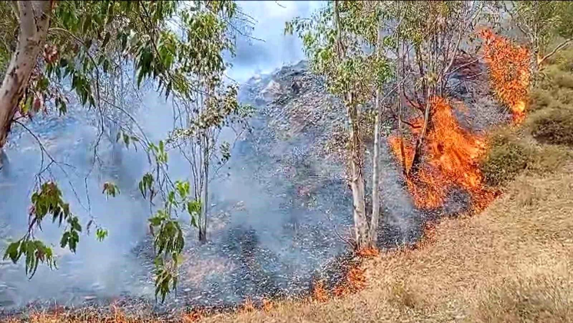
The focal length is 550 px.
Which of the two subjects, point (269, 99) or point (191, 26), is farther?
point (269, 99)

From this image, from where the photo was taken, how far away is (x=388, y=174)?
9.88 metres

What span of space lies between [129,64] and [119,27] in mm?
3114

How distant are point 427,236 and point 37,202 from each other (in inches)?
246

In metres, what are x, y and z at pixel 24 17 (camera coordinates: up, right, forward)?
(0.60, -1.09, 2.31)

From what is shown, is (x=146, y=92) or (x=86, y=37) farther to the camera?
(x=146, y=92)

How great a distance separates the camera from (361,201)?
800 cm

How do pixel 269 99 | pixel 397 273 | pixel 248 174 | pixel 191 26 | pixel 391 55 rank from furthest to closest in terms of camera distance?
1. pixel 269 99
2. pixel 248 174
3. pixel 391 55
4. pixel 397 273
5. pixel 191 26

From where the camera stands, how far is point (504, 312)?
3.85m

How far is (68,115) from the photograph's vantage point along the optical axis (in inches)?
494

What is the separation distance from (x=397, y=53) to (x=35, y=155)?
308 inches

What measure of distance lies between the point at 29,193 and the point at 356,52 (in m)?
6.25

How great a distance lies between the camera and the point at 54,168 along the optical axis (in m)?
10.9

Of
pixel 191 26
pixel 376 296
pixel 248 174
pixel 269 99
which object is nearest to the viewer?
pixel 191 26

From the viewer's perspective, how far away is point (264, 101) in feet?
44.9

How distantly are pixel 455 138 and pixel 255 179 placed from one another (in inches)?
151

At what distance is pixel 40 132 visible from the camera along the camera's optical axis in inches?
492

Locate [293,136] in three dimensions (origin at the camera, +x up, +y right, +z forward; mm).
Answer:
(530, 148, 11836)

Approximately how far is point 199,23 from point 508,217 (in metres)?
5.11

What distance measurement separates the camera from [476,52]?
10203mm

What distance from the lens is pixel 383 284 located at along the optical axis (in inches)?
229

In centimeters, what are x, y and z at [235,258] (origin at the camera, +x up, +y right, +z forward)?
(-142, -74, 809)
